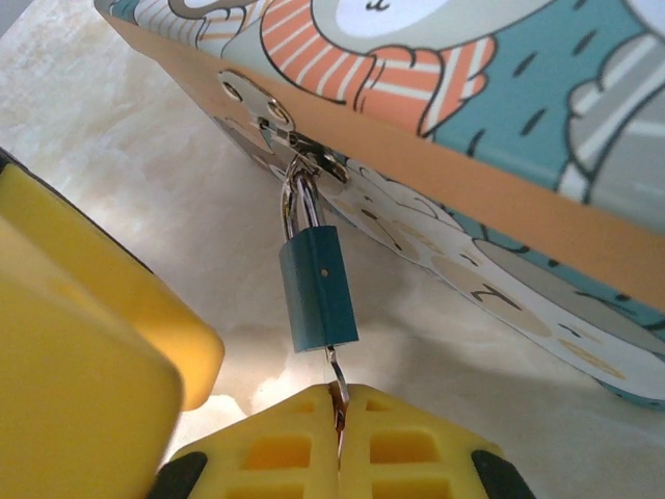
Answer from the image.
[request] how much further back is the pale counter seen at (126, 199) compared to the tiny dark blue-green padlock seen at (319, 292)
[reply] Depth difference is 11.0 centimeters.
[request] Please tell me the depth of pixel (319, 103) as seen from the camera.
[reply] Around 6.0 centimeters.
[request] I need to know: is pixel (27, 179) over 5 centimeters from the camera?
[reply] yes
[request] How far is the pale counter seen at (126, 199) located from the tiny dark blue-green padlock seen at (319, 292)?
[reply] It's about 15.2 centimeters.
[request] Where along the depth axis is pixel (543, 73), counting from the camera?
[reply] Looks like 4.2 centimeters.
